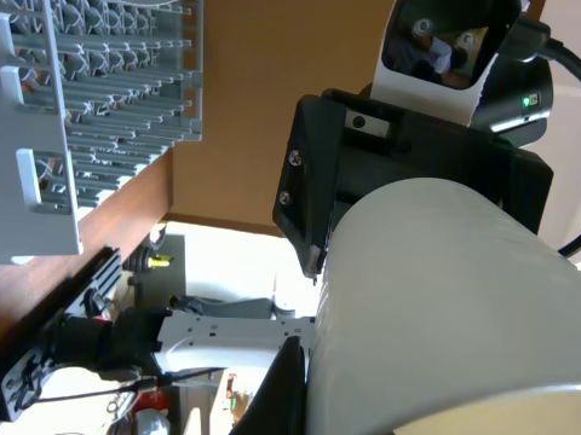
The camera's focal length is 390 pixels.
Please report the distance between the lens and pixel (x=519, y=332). Depth: 4.8 centimetres.
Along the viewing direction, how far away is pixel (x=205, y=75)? That's 84.5 centimetres.
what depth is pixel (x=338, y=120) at Approximately 16.1 centimetres.
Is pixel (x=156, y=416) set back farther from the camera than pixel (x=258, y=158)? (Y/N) Y
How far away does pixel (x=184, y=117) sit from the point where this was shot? I'd say 80.2 centimetres.
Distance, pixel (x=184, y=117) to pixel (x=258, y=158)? They're about 18.8 centimetres apart.
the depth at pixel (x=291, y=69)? Depth: 80.8 centimetres.
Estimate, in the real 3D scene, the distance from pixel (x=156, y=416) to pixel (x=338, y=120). 298.7 centimetres or so.
